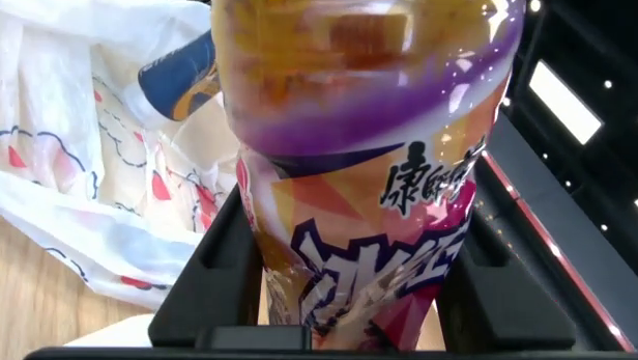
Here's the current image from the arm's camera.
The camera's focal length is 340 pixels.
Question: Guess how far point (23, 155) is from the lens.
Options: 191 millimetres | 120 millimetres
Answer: 191 millimetres

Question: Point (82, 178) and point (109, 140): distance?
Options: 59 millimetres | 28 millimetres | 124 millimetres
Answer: 59 millimetres

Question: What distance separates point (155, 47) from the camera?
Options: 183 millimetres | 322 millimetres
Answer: 322 millimetres

